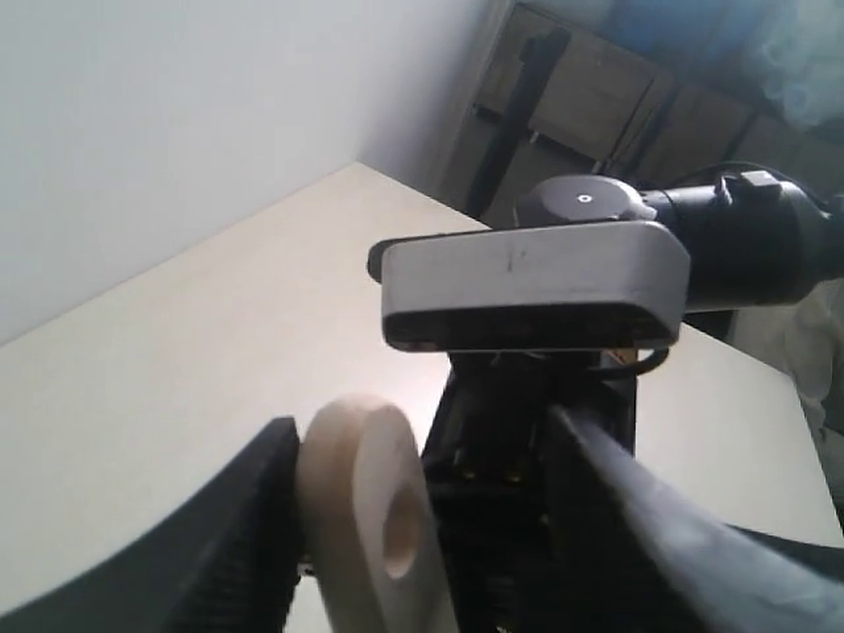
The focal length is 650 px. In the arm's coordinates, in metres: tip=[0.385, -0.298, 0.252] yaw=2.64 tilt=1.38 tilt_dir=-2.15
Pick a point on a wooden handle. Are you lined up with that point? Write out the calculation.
Wooden handle: pixel (373, 540)
Where the gripper would land if it went straight down: below the image
Offset right in the image ≈ -0.008 m
Offset up in the image ≈ -0.017 m (measured parallel to the ground, though from here the point appears above the landing spot)
Image right, in the arm's axes = (cos(yaw), sin(yaw)) = (cos(2.64), sin(2.64)) = (-0.877, 0.481)
Image up, in the arm's axes = (-sin(yaw), cos(yaw)) = (-0.481, -0.877)
Move = offset right × image right + offset up × image up = -0.008 × (-0.877, 0.481) + (-0.017) × (-0.481, -0.877) = (0.015, 0.011) m
Goal = tip + move = (0.385, -0.298) + (0.015, 0.011) = (0.400, -0.287) m
Distance to move = √(0.015² + 0.011²) = 0.019 m
Lined up (within 0.02 m)? 0.019 < 0.02, so yes
